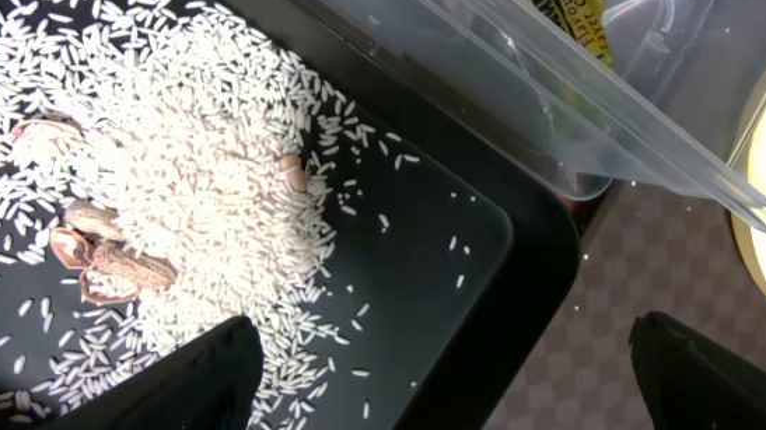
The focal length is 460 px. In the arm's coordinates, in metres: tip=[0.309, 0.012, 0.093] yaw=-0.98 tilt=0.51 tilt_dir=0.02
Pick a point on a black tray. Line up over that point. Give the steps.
Black tray: pixel (454, 248)
Going straight down, the gripper lands at: (371, 250)
Error right in the picture: about 0.035 m
Error up in the picture: about -0.001 m
Picture right, in the arm's axes = (cos(yaw), sin(yaw)) = (cos(-0.98), sin(-0.98)) = (0.557, -0.830)
Picture up, in the arm's axes = (-sin(yaw), cos(yaw)) = (0.830, 0.557)
Move = error right * picture right + error up * picture up = 0.035 * (0.557, -0.830) + (-0.001) * (0.830, 0.557) = (0.019, -0.030) m
Goal = tip + move = (0.309, 0.012) + (0.019, -0.030) = (0.328, -0.018) m
Length of the move = sqrt(0.019^2 + (-0.030)^2) = 0.036 m
Already lined up (within 0.02 m)? 0.036 >= 0.02, so no
